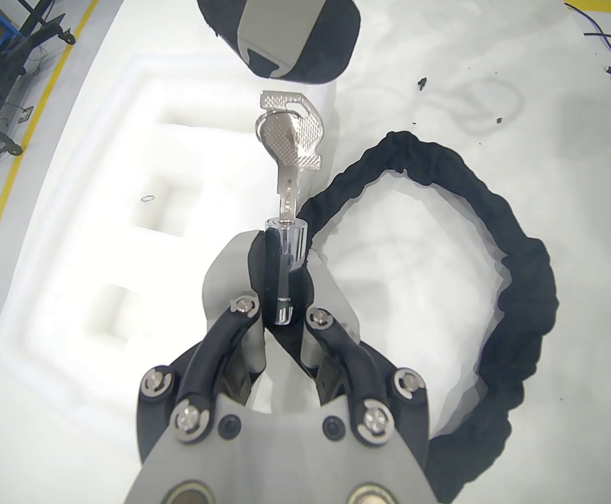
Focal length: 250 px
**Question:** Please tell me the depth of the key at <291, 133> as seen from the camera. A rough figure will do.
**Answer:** That's 11 cm.

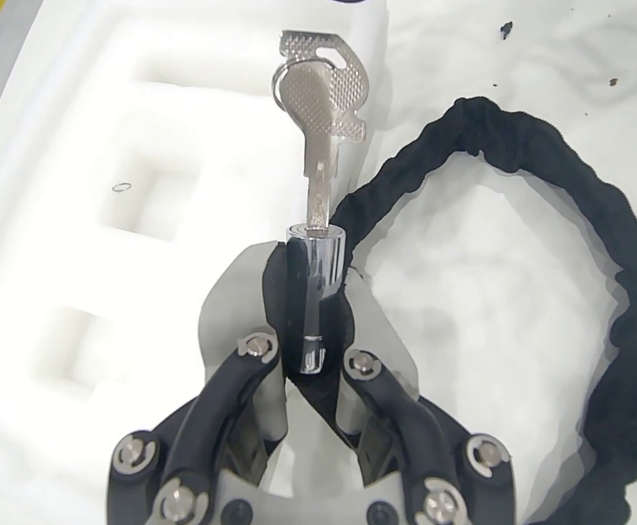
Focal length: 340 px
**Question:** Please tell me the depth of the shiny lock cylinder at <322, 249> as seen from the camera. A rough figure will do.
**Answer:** That's 11 cm.

